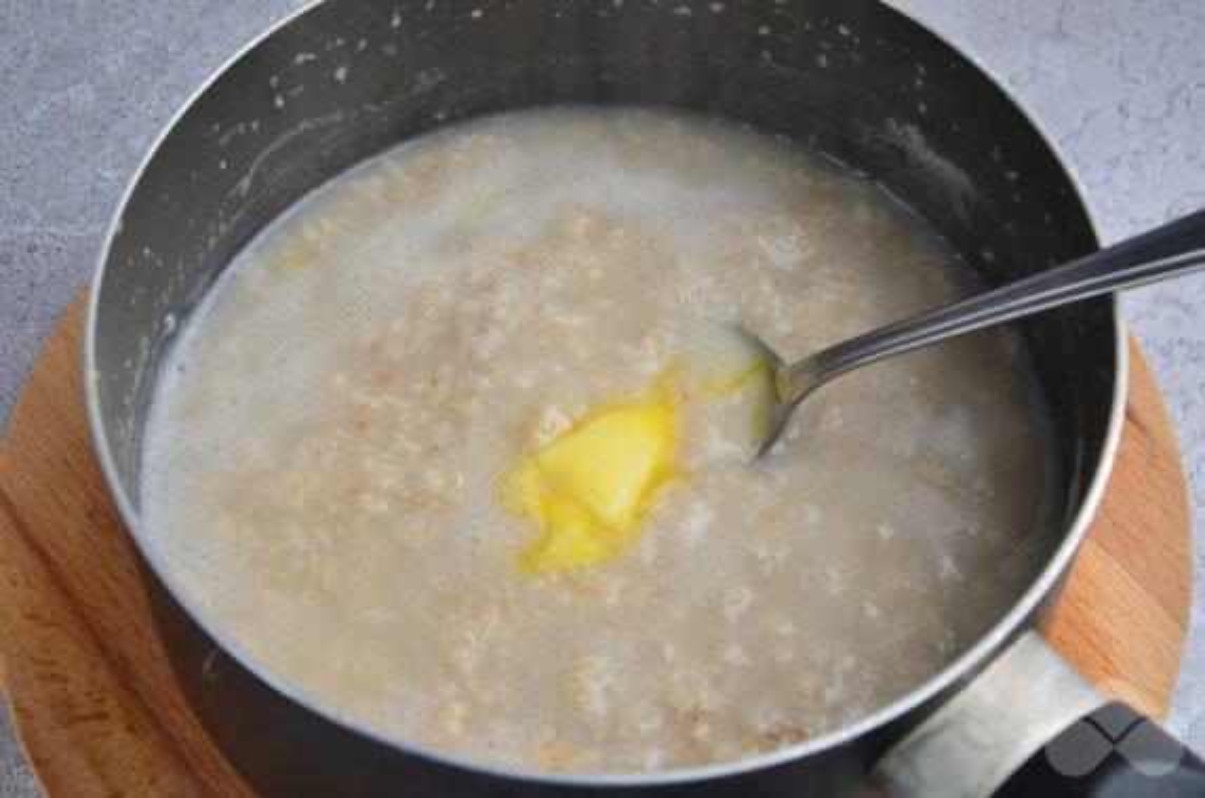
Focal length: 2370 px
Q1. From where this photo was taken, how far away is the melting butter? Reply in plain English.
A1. About 36.9 centimeters from the camera.

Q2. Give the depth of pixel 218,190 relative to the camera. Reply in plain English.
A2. Estimated at 40.2 centimeters.

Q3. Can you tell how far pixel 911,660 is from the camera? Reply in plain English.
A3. Roughly 36.0 centimeters from the viewpoint.

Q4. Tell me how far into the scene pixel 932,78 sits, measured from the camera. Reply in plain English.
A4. Somewhere near 40.4 centimeters.

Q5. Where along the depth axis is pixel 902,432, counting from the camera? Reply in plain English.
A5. About 38.6 centimeters from the camera.

